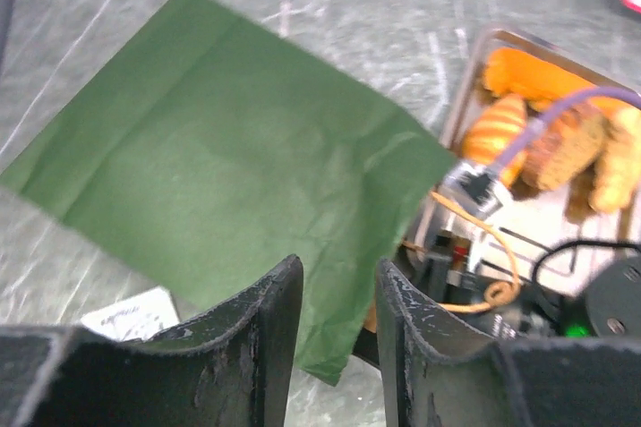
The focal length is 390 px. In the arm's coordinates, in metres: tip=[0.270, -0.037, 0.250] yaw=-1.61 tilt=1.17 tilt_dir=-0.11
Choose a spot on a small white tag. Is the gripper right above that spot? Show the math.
Small white tag: pixel (134, 319)
Spot straight below the gripper: (305, 299)
Error right in the picture ≈ -0.153 m
Error up in the picture ≈ -0.022 m
Picture right, in the arm's axes = (cos(yaw), sin(yaw)) = (cos(-1.61), sin(-1.61)) = (-0.039, -0.999)
Picture up, in the arm's axes = (-sin(yaw), cos(yaw)) = (0.999, -0.039)
Move = error right · picture right + error up · picture up = -0.153 · (-0.039, -0.999) + (-0.022) · (0.999, -0.039) = (-0.016, 0.154) m
Target = tip + move = (0.270, -0.037) + (-0.016, 0.154) = (0.254, 0.117) m
Length of the move = √((-0.016)² + 0.154²) = 0.155 m
Lined up (within 0.02 m)? 0.155 ≥ 0.02, so no
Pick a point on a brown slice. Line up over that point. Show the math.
Brown slice: pixel (564, 151)
Spot straight below the gripper: (305, 299)
Error right in the picture ≈ 0.264 m
Error up in the picture ≈ 0.155 m
Picture right, in the arm's axes = (cos(yaw), sin(yaw)) = (cos(-1.61), sin(-1.61)) = (-0.039, -0.999)
Picture up, in the arm's axes = (-sin(yaw), cos(yaw)) = (0.999, -0.039)
Move = error right · picture right + error up · picture up = 0.264 · (-0.039, -0.999) + 0.155 · (0.999, -0.039) = (0.145, -0.270) m
Target = tip + move = (0.270, -0.037) + (0.145, -0.270) = (0.415, -0.307) m
Length of the move = √(0.145² + (-0.270)²) = 0.306 m
Lined up before moving (within 0.02 m)? 0.306 ≥ 0.02, so no
